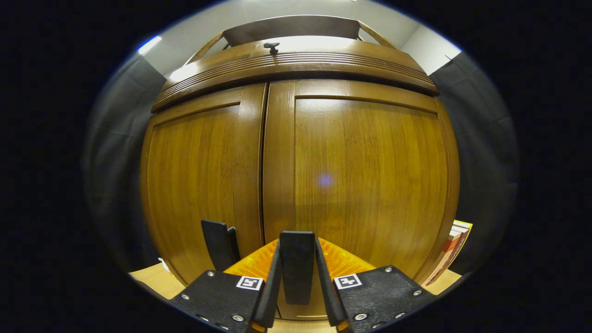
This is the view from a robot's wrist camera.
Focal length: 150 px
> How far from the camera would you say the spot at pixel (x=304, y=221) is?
Roughly 5.9 inches.
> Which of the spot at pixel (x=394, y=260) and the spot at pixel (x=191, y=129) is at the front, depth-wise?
The spot at pixel (x=394, y=260).
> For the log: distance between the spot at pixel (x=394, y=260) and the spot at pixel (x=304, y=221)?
Roughly 5.8 inches.
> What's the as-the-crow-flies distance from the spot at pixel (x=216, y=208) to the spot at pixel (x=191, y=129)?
Roughly 5.3 inches.
